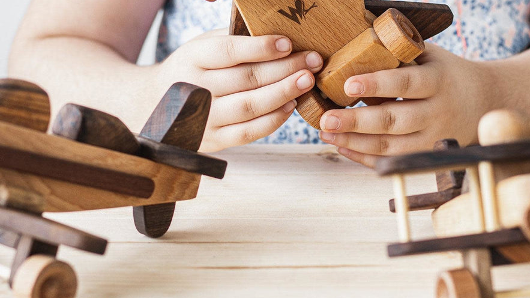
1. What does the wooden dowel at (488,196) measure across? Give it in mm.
That'd be about 7 millimetres.
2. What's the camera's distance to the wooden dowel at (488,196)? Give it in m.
0.435 metres.
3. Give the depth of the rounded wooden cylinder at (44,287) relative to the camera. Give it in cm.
Close to 43.9 centimetres.
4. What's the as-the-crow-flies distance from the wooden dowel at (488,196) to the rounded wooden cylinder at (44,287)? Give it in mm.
About 214 millimetres apart.
